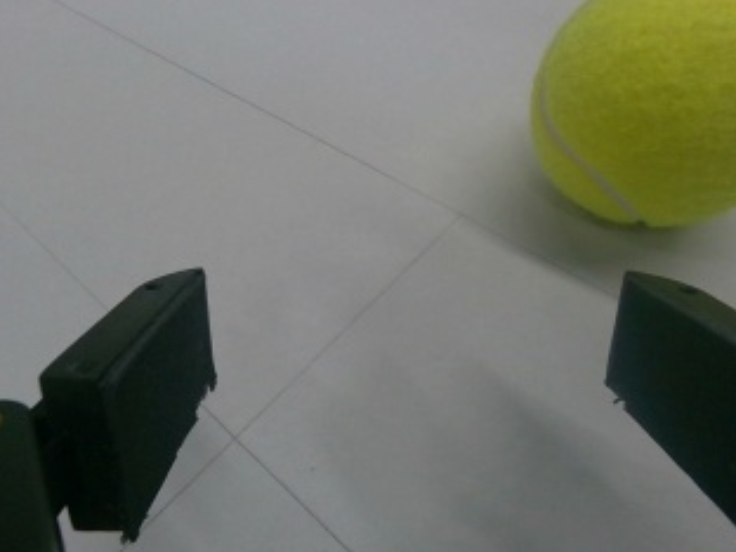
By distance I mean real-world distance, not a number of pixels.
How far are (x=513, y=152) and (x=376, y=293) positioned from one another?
0.075 m

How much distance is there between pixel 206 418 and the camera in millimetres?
127

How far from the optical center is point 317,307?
0.145 metres

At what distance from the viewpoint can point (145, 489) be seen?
2.80 inches

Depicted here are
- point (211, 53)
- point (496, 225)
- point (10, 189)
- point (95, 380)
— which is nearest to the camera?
point (95, 380)

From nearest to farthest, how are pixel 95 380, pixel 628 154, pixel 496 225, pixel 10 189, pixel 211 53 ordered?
1. pixel 95 380
2. pixel 628 154
3. pixel 496 225
4. pixel 10 189
5. pixel 211 53

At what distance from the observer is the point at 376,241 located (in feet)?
0.518

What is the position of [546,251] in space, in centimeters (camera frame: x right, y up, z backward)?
(5.3, 0.7, -15.2)

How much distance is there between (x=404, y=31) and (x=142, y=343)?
20.7 cm

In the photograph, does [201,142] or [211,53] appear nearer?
[201,142]

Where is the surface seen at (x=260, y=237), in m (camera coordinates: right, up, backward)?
(-0.034, 0.012, -0.162)

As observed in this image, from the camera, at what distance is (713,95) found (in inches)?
4.21

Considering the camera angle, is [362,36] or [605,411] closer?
[605,411]

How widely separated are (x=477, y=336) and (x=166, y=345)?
3.32 inches

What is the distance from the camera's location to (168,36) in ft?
0.795

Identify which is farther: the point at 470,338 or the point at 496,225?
the point at 496,225

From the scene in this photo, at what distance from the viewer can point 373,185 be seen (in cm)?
17.2

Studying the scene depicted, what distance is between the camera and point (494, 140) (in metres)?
0.183

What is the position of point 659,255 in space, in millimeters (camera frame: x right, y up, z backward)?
(84, 6, -149)

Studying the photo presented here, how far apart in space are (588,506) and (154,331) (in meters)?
0.096

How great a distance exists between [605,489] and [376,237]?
0.090 m

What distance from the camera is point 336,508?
0.113 meters

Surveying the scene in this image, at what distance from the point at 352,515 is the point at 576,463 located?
5.1cm
